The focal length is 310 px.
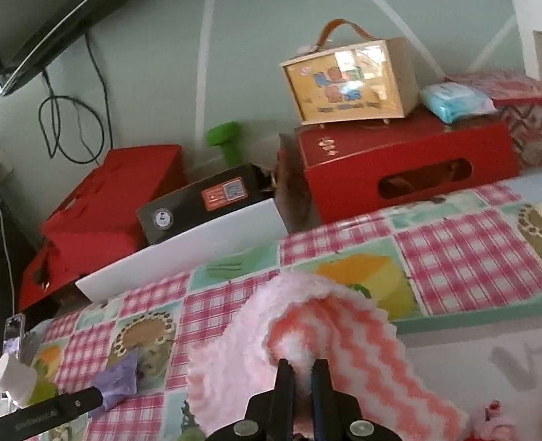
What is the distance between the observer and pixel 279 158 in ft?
1.732

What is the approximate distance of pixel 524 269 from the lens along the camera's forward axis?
0.658 ft

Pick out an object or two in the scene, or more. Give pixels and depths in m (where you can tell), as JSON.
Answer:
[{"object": "tilted white-capped bottle", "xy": [17, 379]}, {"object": "fluffy pink-and-white zigzag-striped cloth", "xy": [324, 334]}, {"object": "pink-checked picture tablecloth", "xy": [454, 238], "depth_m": 0.262}, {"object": "lilac soft packet", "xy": [123, 377], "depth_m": 0.270}]

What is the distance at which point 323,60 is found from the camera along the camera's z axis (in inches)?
18.13

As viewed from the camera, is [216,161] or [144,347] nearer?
[144,347]

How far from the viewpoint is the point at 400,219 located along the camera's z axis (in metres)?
0.316

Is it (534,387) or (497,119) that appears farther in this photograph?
(497,119)

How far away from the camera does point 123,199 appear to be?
49.3cm

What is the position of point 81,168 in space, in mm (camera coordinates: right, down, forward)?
(-489, -158, 690)

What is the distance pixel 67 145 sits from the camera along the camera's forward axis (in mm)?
664

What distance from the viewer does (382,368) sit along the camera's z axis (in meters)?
0.111

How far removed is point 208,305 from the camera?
32.4cm

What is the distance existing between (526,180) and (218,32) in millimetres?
597

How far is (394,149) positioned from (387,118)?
0.335ft

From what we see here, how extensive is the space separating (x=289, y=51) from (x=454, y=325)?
58.3 centimetres

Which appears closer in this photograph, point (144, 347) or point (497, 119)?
point (144, 347)

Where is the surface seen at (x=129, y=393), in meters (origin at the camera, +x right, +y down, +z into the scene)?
(-0.152, 0.168, 0.259)

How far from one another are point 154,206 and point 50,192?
56.5 centimetres
